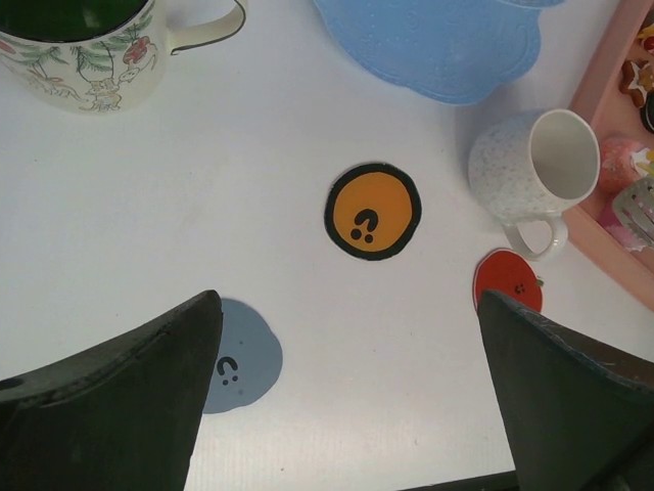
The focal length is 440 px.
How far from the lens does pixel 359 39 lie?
37.4 centimetres

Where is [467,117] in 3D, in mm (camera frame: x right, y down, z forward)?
(135, -123, 413)

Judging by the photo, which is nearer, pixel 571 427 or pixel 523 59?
pixel 571 427

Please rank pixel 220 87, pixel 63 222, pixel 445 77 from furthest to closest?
1. pixel 445 77
2. pixel 220 87
3. pixel 63 222

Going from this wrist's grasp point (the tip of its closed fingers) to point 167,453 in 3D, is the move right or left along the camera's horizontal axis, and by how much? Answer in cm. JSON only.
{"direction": "left", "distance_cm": 4.6}

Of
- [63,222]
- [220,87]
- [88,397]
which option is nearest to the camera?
[88,397]

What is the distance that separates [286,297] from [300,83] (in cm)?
17.5

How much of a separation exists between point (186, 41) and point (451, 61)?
0.234 meters

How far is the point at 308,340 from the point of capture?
1.164ft

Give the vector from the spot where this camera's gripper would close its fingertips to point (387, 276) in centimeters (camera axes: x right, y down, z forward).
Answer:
(4.5, 0.9, 23.0)

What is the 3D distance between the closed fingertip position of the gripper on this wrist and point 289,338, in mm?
212

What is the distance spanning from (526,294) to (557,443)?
1.196 ft

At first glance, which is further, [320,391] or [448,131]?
[448,131]

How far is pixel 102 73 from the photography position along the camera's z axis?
0.833 feet

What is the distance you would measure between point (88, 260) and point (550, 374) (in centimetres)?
30.5

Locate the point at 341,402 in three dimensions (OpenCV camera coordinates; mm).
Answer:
(13, 129, 361)

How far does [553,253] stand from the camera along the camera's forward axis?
348 mm

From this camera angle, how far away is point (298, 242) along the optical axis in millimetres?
357

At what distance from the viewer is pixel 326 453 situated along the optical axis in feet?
1.163

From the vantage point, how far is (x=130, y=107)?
322 mm

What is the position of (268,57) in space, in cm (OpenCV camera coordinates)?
(-4.7, -15.1, 35.6)

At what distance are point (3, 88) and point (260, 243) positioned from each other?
0.644 feet

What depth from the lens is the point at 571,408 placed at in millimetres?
83

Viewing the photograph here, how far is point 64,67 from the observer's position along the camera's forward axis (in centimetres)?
23.8

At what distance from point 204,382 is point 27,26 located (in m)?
0.193

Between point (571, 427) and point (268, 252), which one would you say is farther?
point (268, 252)

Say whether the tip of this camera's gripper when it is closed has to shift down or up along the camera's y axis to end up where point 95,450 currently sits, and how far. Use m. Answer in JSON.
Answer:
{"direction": "down", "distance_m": 0.017}
